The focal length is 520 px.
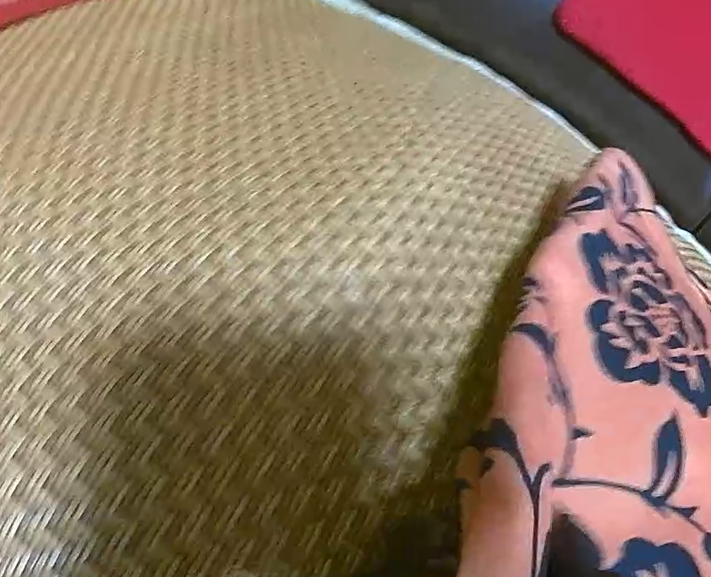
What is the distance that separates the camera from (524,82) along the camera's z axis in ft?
1.17

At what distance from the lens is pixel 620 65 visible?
327mm

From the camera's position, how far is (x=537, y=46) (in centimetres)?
34.5

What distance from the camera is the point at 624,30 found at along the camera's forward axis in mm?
321

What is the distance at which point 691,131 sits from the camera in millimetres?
323

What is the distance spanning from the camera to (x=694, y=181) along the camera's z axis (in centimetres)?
33.9

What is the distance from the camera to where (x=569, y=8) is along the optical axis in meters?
0.33

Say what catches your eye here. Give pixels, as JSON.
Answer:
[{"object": "woven straw mat", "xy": [144, 290]}]

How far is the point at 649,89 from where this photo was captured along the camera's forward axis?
325 mm
